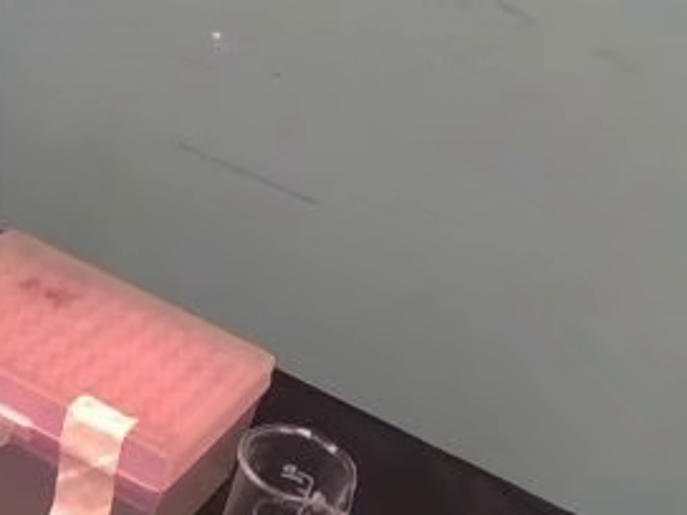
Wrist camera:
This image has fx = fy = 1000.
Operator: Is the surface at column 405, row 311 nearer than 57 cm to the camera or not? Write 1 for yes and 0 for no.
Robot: 0
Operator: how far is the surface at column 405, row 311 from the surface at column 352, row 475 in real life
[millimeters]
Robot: They're about 419 mm apart.
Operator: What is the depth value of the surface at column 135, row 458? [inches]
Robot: Maybe 11.2 in.
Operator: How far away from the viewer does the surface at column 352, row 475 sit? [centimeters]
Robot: I'd say 31.3 cm.
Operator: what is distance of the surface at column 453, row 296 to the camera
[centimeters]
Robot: Its depth is about 71.3 cm.
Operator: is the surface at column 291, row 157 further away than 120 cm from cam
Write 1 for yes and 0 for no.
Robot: 0
